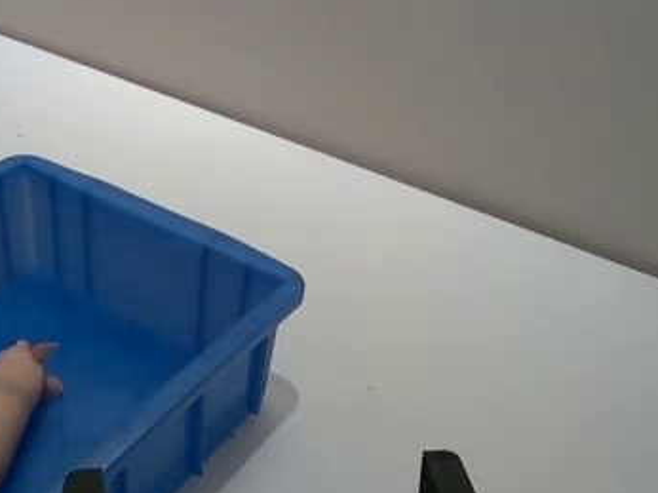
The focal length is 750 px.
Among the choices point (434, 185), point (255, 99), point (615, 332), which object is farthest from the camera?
point (255, 99)

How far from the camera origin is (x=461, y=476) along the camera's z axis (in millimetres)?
166

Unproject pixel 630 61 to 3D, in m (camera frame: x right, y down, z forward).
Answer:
(0.182, -0.112, 0.486)

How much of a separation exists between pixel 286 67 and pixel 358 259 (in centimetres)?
19.4

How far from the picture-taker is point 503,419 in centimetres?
38.4

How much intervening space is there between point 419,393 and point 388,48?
27.2 cm

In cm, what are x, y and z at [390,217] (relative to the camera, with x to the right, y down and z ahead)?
(4.2, -1.9, 53.5)

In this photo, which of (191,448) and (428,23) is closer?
(191,448)

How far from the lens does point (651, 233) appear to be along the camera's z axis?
1.713ft

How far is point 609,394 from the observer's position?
0.414 meters

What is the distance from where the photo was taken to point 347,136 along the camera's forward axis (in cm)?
60.0

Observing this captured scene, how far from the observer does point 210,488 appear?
31.5 cm

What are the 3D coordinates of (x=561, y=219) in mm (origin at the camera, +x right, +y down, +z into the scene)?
(162, -18, 548)

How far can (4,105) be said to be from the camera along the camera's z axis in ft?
1.910

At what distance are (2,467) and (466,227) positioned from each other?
0.357 m

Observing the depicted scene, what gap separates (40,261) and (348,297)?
0.179 m

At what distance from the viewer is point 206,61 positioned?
626 mm

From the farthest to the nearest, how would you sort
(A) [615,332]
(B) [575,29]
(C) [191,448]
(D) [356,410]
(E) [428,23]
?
(E) [428,23], (B) [575,29], (A) [615,332], (D) [356,410], (C) [191,448]

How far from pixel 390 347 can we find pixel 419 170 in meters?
0.205

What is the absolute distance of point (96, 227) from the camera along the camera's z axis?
37.4 cm

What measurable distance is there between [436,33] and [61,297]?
1.022ft

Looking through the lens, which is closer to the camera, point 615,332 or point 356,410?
point 356,410

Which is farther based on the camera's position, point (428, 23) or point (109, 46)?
point (109, 46)
